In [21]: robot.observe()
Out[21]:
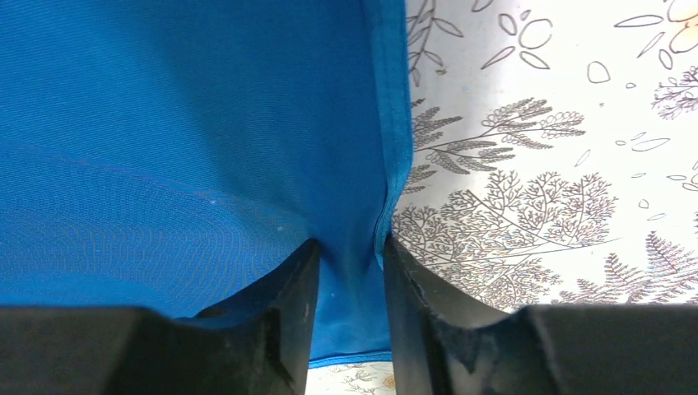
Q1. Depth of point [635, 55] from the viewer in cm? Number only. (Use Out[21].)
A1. 9.6

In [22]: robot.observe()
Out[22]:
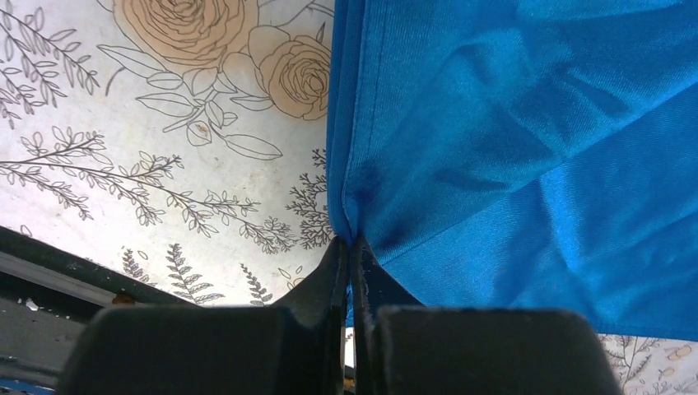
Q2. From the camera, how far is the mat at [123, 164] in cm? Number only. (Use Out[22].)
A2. 12.8

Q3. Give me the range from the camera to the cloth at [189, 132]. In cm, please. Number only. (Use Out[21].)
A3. 10.7

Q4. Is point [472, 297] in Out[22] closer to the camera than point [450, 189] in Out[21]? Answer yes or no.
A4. No.

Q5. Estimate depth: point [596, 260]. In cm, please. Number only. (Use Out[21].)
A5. 16.3

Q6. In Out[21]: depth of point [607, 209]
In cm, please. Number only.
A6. 13.9

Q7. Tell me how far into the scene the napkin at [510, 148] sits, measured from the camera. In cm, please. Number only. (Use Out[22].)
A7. 12.7

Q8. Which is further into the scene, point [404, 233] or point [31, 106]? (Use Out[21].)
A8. point [404, 233]

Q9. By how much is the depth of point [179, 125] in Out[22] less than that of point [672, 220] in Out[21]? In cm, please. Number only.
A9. 2.2

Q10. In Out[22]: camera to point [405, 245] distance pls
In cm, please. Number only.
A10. 14.7

